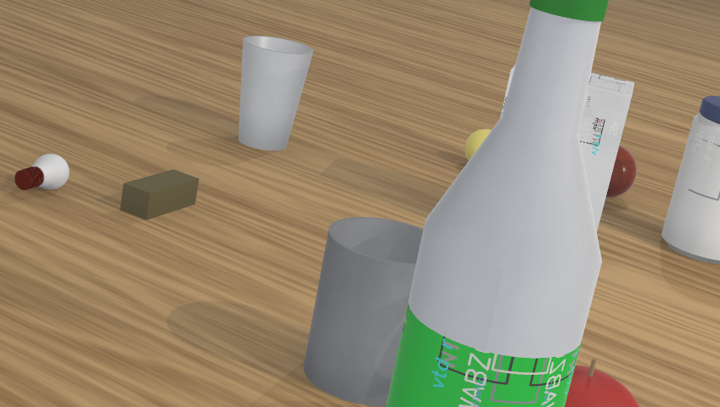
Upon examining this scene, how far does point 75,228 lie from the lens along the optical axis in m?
0.946

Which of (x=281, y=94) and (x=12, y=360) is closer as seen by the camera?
(x=12, y=360)

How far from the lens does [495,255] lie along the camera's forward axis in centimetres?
48.4

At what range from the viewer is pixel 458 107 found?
1.577 meters

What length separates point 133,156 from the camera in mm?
1141

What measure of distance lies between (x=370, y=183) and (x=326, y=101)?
307mm

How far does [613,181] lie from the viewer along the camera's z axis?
4.162 ft

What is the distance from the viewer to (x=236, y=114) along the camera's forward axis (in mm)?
1345

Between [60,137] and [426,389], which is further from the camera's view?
[60,137]

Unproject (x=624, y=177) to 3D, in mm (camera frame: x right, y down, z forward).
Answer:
(273, -27, 1269)

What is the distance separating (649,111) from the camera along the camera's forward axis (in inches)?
69.77

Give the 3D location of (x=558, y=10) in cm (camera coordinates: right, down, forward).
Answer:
(7.6, -7.5, 47.4)

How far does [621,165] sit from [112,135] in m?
0.517

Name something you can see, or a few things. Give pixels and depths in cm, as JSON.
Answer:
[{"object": "block", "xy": [159, 194], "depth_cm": 99.5}, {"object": "bulb", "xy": [43, 173], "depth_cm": 99.3}]

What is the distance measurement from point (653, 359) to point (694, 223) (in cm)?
27.1

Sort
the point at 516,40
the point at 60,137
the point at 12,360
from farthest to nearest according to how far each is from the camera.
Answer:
the point at 516,40 → the point at 60,137 → the point at 12,360

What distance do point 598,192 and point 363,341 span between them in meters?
0.390

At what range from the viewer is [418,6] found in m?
2.320
